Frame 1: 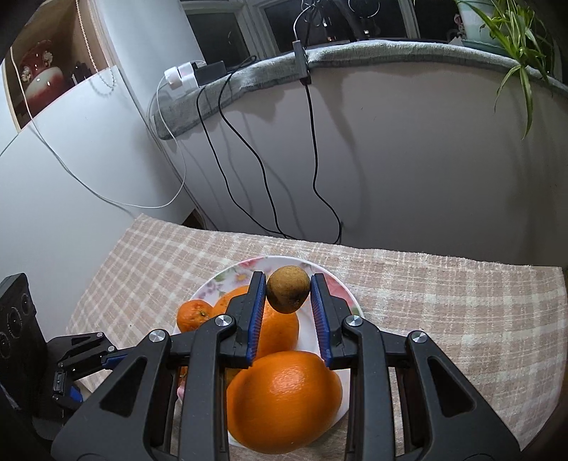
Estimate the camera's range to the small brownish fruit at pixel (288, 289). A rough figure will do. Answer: It's 111 millimetres away.
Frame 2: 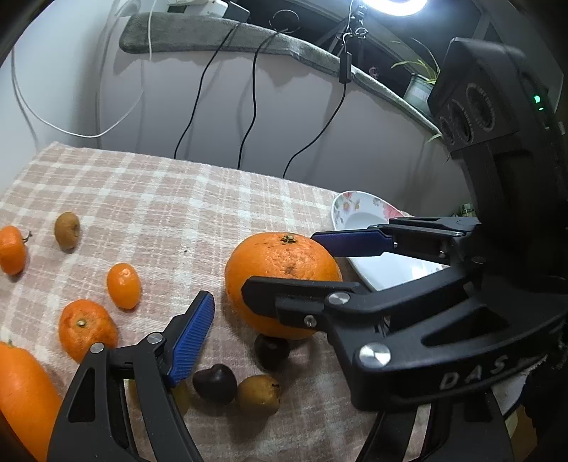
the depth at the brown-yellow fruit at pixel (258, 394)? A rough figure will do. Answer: Around 88 millimetres.
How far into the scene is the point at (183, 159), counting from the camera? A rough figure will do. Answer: 404 millimetres or so.
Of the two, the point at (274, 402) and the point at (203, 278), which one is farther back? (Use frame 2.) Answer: That's the point at (203, 278).
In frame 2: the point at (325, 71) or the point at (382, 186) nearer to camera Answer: the point at (325, 71)
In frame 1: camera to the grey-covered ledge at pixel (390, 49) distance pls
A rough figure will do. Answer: About 181 millimetres.
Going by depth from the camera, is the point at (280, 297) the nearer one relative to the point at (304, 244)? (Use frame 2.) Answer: Yes.
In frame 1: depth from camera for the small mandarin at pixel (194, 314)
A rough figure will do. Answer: Approximately 162 millimetres.
